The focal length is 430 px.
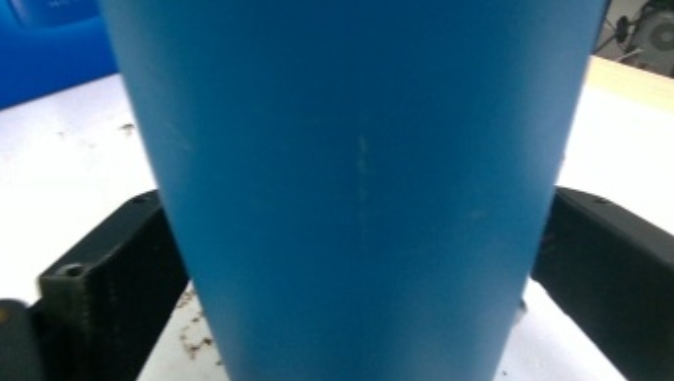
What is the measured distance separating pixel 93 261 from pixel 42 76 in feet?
0.990

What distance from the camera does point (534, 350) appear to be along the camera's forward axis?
14.8cm

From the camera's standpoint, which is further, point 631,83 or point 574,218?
point 631,83

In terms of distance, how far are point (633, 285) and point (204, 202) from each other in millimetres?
72

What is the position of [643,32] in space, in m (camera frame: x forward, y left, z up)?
(1.353, -0.952, 0.493)

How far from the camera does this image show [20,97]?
29.5 cm

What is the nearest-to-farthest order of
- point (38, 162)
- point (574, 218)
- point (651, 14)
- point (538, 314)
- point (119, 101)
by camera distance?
point (574, 218)
point (538, 314)
point (38, 162)
point (119, 101)
point (651, 14)

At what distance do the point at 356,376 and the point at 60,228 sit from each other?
0.611 ft

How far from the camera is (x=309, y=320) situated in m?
0.068

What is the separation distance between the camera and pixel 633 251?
0.074 m

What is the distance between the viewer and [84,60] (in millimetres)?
308

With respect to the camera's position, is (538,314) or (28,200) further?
(28,200)

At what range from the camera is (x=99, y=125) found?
0.271 m

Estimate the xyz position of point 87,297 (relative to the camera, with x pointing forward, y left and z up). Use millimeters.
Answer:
(64, 38, -16)

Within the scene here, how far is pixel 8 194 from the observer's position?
0.222 m

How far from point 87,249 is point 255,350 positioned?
0.111 ft

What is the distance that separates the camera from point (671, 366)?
0.228 feet

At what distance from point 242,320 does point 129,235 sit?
0.025m

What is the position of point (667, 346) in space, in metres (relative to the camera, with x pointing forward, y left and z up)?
(0.069, -0.052, -0.024)

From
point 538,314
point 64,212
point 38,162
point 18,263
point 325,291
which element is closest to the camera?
point 325,291

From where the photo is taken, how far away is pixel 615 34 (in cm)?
141.4

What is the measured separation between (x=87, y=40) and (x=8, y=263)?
0.187 m

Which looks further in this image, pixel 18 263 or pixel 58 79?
pixel 58 79
